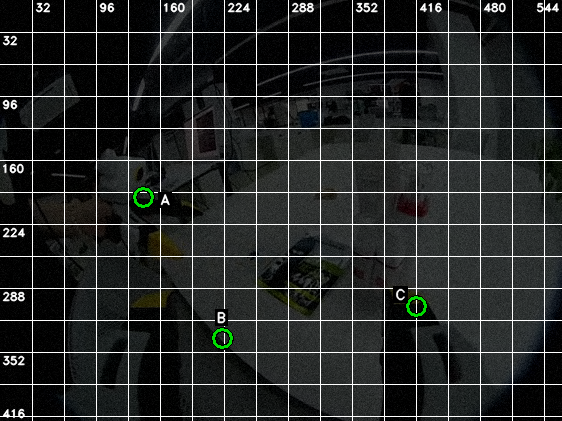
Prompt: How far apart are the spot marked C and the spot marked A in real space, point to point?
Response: I get 365 mm.

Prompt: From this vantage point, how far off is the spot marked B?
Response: 206 mm, roughly.

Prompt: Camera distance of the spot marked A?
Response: 257 mm from the camera.

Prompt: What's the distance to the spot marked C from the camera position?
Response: Around 64 mm.

